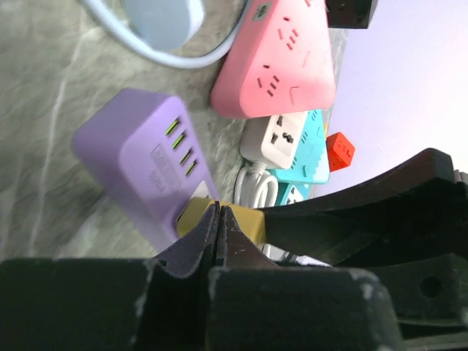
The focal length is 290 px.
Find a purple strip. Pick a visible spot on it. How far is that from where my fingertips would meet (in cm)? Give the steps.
Where the fingertips would meet: pixel (221, 211), depth ~ 14.9 cm
Purple strip: pixel (139, 161), depth ~ 12.9 cm
Ahead = object depth - fingertip depth = 12.9 - 14.9 = -2.0 cm
Right of the fingertips ~ -3.6 cm
Down from the fingertips ~ -2.5 cm
Straight-line distance = sqrt(ahead**2 + right**2 + down**2) = sqrt((-2.0)**2 + (-3.6)**2 + (-2.5)**2) = 4.8 cm
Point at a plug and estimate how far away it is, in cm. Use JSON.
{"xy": [244, 221], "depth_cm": 16.0}
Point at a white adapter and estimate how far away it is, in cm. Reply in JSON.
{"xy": [281, 135], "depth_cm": 28.2}
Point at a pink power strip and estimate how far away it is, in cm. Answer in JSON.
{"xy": [278, 58], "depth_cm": 21.2}
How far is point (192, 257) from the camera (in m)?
0.08
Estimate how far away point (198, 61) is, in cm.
19.0
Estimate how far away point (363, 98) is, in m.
0.73
